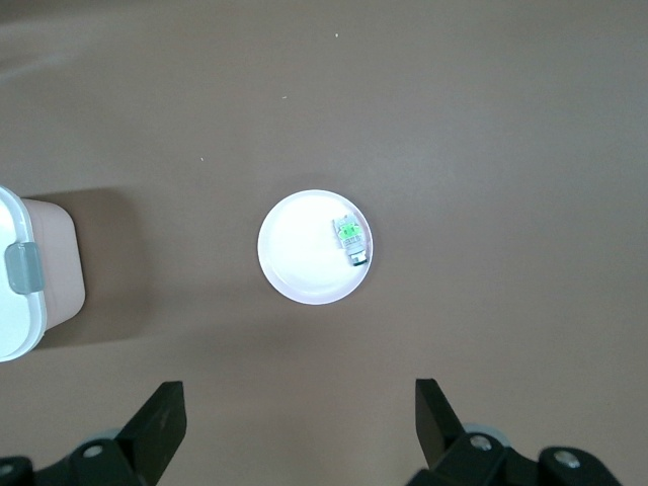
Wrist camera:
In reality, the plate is 18 cm wide.
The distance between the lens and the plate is 64 cm.
